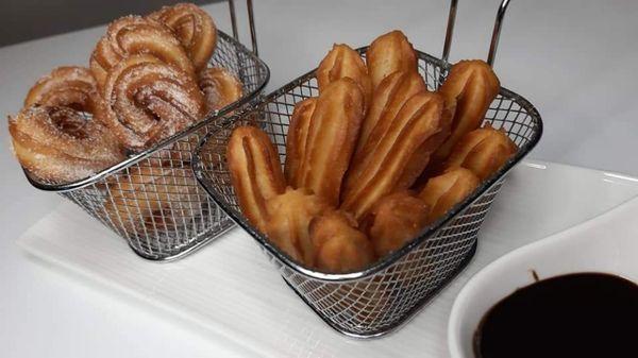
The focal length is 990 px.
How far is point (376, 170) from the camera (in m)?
0.42
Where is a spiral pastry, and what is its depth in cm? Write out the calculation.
Position in the image: (62, 143)
Endpoints: (9, 131), (122, 158)
Apparent size = sqrt((122 - 9)**2 + (158 - 131)**2) = 116 px
Physical size ~ 5.5 cm
Distance from the camera = focal length * physical size / apparent size = 990 * 5.5 / 116 = 46.9 cm
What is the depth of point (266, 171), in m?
0.43
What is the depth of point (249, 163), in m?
0.43
